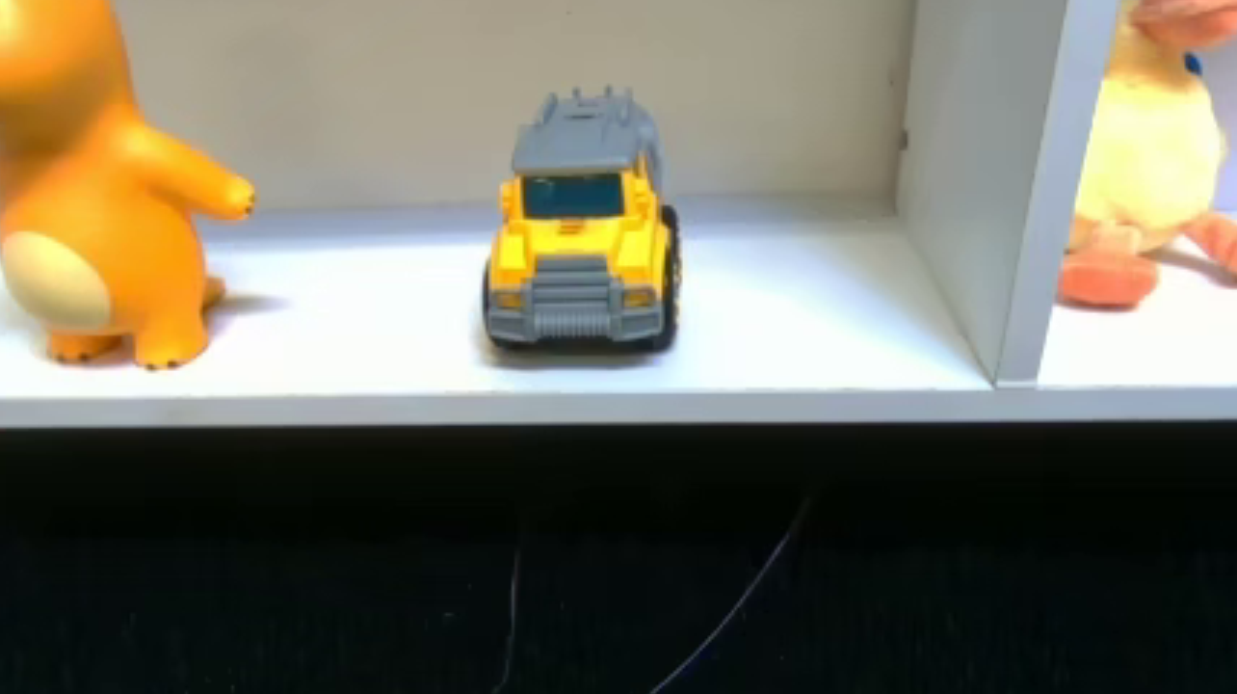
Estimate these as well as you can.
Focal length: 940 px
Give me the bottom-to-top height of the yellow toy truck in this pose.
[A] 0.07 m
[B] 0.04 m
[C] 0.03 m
A
